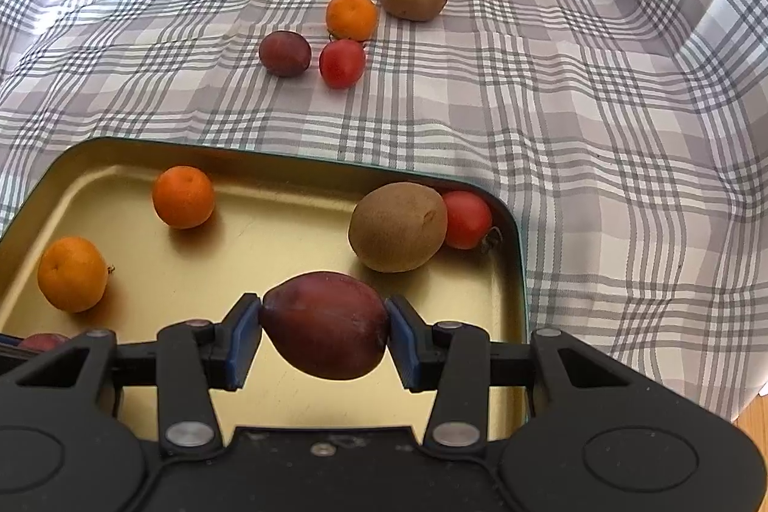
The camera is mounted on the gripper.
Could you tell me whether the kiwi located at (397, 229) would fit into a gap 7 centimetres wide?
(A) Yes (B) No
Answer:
A
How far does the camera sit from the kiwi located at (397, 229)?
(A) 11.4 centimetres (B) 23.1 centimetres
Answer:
B
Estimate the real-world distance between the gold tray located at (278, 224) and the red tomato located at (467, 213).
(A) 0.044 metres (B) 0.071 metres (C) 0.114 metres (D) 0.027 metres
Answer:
C
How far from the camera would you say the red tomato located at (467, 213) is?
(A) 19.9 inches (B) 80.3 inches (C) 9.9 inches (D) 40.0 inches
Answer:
C
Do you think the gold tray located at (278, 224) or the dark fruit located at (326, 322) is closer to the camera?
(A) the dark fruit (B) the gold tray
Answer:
A
